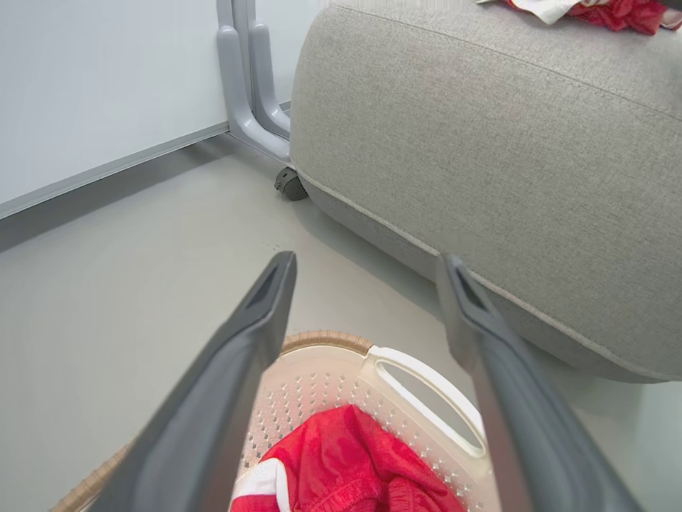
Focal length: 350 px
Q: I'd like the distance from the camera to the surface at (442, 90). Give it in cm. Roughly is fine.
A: 32
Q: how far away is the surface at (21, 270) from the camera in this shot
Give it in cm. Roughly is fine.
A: 48
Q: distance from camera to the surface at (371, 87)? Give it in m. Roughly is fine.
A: 0.36
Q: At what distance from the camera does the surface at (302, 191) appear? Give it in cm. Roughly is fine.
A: 63
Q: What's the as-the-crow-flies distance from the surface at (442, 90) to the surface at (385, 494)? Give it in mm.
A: 353
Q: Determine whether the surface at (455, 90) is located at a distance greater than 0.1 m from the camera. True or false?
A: true
